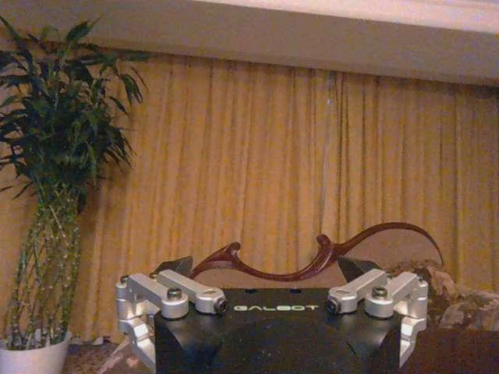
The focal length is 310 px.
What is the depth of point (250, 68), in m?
2.55
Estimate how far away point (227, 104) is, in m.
2.50
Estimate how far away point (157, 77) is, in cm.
246.5
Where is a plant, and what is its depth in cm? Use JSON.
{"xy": [59, 132], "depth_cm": 162.0}
